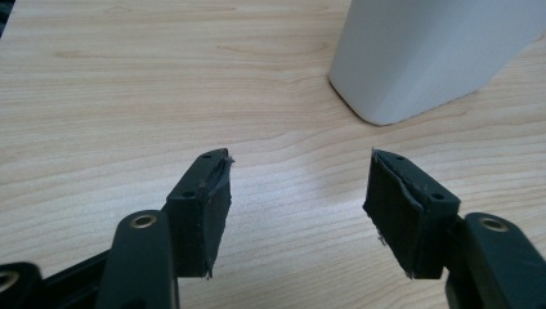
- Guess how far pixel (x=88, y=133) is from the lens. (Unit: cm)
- 17.1 cm
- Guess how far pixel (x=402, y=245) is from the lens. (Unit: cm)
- 7.8 cm
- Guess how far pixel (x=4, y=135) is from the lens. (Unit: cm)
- 16.2 cm
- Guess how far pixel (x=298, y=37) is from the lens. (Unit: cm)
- 25.4 cm
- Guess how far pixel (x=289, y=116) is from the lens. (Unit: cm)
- 20.1 cm
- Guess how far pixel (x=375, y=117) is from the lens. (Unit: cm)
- 19.7 cm
